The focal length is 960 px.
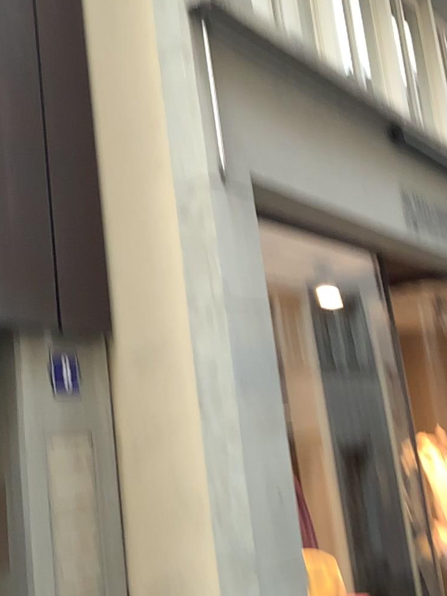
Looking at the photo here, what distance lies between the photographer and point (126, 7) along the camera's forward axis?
429cm

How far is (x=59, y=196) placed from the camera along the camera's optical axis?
3911mm

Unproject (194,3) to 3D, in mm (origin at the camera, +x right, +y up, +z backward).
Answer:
(-129, 1337, -4266)

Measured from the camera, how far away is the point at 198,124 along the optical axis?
13.6 feet

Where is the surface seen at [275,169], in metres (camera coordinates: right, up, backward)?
(0.25, 0.61, -4.57)

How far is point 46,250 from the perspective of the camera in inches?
148

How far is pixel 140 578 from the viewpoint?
3.99 meters

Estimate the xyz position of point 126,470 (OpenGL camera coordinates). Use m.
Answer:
(-0.40, -0.71, -4.10)

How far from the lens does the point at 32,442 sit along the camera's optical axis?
3568 millimetres

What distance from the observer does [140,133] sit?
421 cm

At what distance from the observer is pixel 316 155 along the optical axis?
16.1 feet

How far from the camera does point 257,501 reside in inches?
153

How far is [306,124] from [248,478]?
1.89 metres
